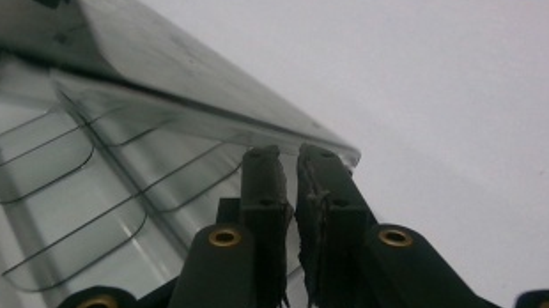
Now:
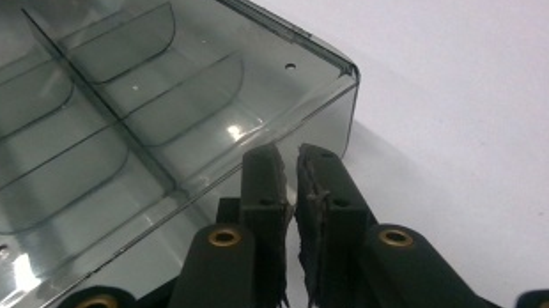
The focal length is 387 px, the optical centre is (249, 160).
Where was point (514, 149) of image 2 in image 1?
[480, 226]
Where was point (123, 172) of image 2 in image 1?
[140, 234]
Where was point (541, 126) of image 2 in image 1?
[503, 205]
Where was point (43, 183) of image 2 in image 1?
[66, 242]
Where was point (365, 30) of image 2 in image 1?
[355, 106]
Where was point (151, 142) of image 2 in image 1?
[165, 208]
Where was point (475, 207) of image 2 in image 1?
hidden
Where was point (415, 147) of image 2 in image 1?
[396, 221]
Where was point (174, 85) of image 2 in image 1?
[185, 152]
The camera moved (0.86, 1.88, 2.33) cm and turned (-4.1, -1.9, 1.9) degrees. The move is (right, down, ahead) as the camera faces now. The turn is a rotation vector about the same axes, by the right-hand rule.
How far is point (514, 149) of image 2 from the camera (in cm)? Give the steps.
In image 1: (480, 226)
Lens distortion: small
With the camera's turn undone = (480, 226) rotated by (4.1, 1.9, -1.9) degrees = (497, 191)
Shift in y = 191 − 149 = 42 px
Pixels from centre = 191 − 160 = 31 px
Depth = (focal length × move down − pixels from centre × move ahead) ÷ shift = (387 × 1.88 − 31 × 2.33) ÷ 42 = (727.56 − 72.23) ÷ 42 = 655.33 ÷ 42 = 15.6 cm
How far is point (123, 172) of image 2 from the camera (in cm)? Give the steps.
In image 1: (140, 234)
Lens distortion: small
With the camera's turn undone = (140, 234) rotated by (4.1, 1.9, -1.9) degrees = (157, 208)
Shift in y = 208 − 172 = 36 px
Pixels from centre = 208 − 160 = 48 px
Depth = (focal length × move down − pixels from centre × move ahead) ÷ shift = (387 × 1.88 − 48 × 2.33) ÷ 36 = (727.56 − 111.84) ÷ 36 = 615.72 ÷ 36 = 17.1 cm
